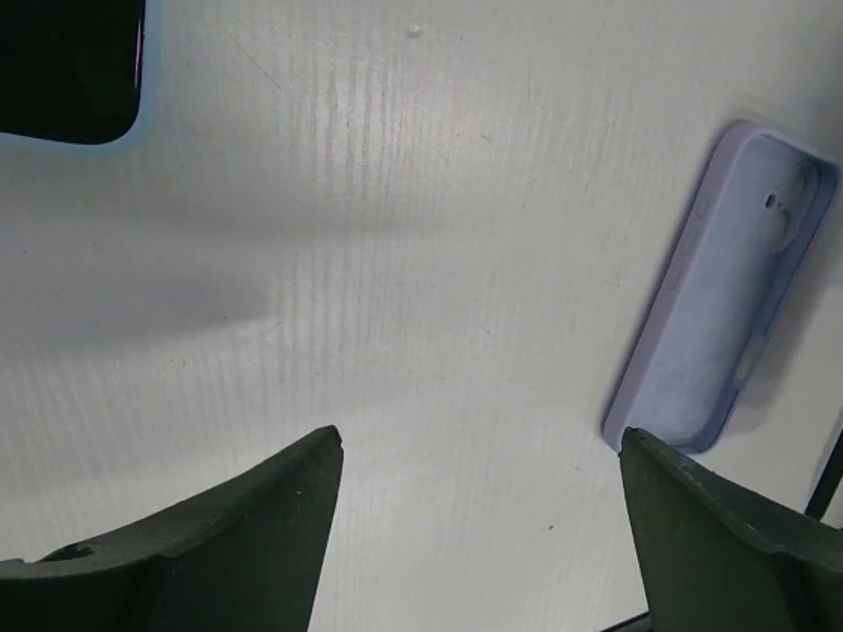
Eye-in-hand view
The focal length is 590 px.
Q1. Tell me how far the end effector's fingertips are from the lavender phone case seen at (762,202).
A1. 183 millimeters, roughly.

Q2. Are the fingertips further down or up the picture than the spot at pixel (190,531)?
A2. In the picture, the fingertips appear further up.

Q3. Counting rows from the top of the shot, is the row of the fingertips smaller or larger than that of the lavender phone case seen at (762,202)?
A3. The row number is larger for the fingertips.

